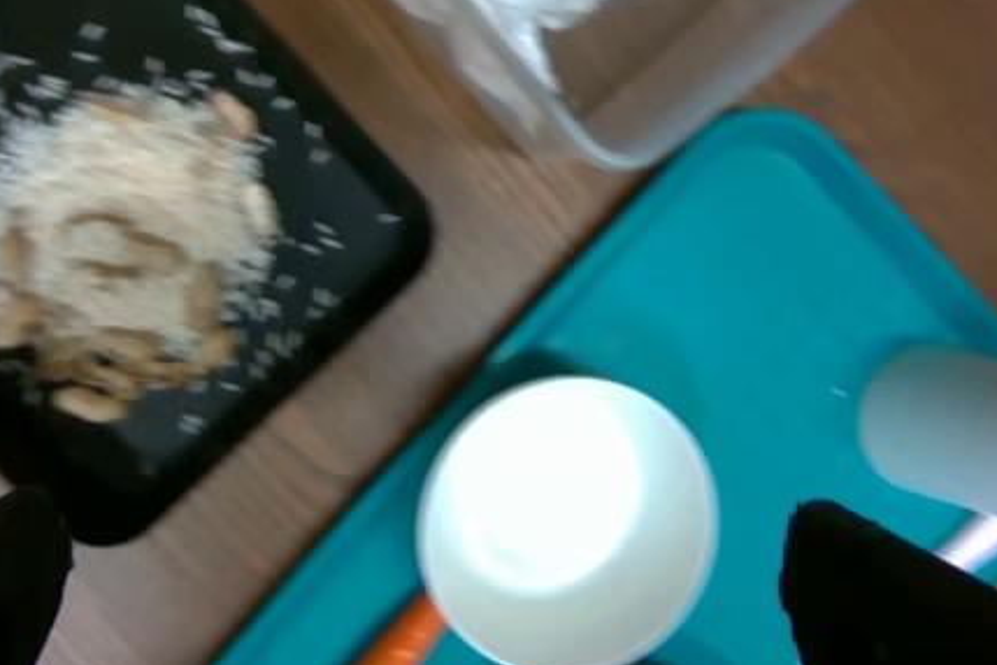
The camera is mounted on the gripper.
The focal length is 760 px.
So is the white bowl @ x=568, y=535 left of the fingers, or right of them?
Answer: right
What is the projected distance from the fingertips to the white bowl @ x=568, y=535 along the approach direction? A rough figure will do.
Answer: about 0.18 meters
